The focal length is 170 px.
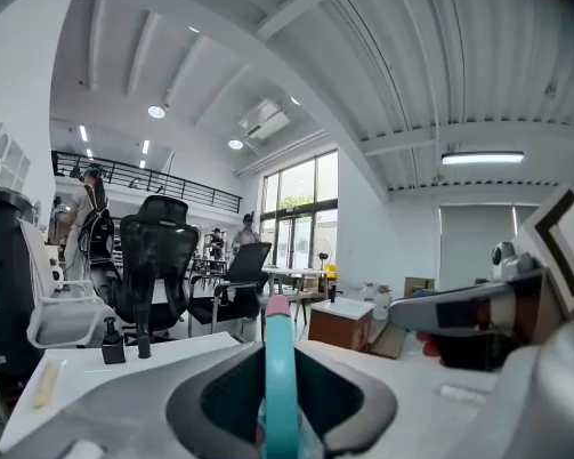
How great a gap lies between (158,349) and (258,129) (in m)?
5.483

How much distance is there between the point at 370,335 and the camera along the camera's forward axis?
6.534ft

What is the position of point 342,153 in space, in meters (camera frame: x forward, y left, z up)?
(4.505, -1.516, 2.066)

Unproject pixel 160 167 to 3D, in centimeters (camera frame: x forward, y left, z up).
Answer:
(495.2, 425.7, 227.8)

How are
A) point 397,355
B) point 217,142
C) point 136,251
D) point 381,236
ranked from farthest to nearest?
point 217,142 > point 381,236 > point 397,355 > point 136,251

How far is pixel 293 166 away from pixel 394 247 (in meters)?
4.037

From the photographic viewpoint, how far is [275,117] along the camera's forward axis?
4.793m

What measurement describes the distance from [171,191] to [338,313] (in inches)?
241.46

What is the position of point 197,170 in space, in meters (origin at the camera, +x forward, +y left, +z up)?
(5.730, 3.177, 2.223)

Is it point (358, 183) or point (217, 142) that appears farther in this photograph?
point (217, 142)

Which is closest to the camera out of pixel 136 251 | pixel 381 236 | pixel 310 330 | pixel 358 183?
pixel 136 251

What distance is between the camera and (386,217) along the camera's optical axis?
11.898 ft

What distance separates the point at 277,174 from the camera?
6228 mm

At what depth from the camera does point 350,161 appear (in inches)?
170.62

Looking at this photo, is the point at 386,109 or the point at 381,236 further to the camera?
the point at 381,236

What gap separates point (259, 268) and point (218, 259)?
3.688 meters

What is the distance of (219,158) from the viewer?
6.267 m

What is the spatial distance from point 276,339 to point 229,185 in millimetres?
7182

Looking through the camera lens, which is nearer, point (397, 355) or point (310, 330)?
point (310, 330)

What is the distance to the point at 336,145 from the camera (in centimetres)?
470.9

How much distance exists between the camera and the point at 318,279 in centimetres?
409.2

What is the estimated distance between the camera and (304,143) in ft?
16.662

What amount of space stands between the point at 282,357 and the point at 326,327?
1371mm
